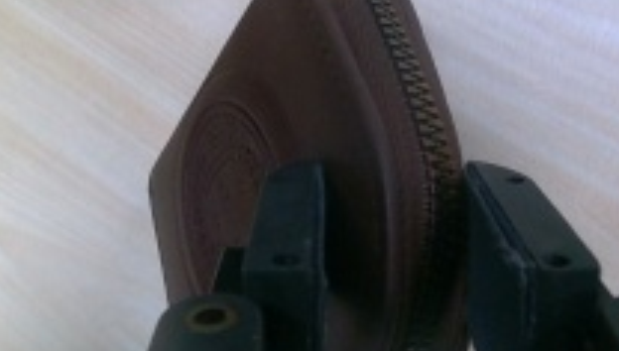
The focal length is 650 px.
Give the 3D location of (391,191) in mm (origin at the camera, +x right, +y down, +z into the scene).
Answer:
(13, 3, 100)

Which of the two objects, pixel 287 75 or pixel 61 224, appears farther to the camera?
pixel 61 224

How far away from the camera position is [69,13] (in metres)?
0.212

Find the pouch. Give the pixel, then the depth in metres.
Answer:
(302, 117), 0.120 metres

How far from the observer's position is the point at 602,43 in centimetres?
17.8

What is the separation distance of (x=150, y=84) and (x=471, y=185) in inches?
5.34

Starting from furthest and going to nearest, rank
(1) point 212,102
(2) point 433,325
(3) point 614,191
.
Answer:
1. (3) point 614,191
2. (1) point 212,102
3. (2) point 433,325

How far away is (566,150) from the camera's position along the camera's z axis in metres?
0.184

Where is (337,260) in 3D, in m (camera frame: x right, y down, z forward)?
(0.005, 0.015, 0.115)

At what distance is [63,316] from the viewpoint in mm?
224

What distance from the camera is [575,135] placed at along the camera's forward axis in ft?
0.599

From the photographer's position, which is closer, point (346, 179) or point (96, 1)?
point (346, 179)

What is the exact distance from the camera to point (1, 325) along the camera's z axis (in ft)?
0.755

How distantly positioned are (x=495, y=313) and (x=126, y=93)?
6.18 inches

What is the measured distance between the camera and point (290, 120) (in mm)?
124

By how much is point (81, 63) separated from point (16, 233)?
63mm

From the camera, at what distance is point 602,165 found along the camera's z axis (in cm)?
18.2
